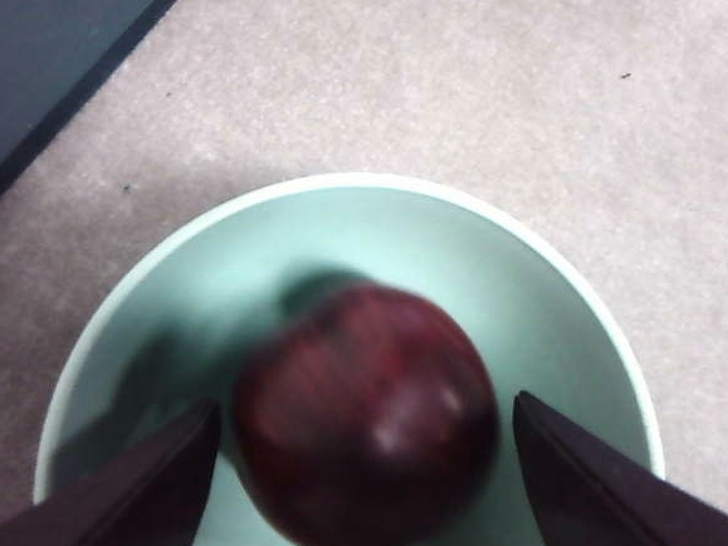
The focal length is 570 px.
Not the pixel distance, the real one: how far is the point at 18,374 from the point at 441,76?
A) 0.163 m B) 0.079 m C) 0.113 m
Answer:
A)
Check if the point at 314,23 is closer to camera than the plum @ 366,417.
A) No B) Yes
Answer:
A)
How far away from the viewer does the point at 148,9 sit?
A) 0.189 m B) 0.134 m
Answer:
A)
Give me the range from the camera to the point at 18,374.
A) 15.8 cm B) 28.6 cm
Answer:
A)
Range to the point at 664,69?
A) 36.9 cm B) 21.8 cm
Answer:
B)
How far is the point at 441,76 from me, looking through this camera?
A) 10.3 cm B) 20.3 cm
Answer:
B)
